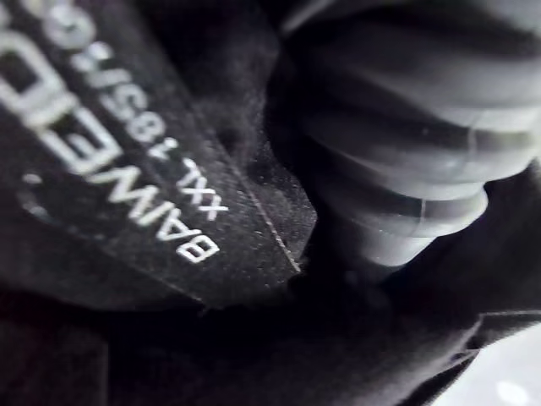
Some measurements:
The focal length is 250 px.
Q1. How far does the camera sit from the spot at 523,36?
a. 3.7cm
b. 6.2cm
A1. a.

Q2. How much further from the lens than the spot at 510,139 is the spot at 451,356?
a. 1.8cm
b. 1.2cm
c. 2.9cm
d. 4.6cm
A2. c.

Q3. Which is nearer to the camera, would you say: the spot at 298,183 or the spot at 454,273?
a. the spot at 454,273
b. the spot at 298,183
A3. b.

